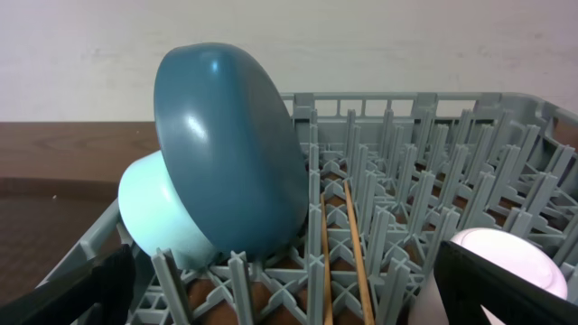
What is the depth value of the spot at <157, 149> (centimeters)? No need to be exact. 53 cm
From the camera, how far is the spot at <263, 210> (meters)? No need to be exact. 0.20 m
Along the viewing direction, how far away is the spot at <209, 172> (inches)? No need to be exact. 7 in
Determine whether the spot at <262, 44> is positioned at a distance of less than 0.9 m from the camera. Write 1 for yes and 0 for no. 1
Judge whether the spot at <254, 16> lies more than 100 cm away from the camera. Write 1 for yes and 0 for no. 0
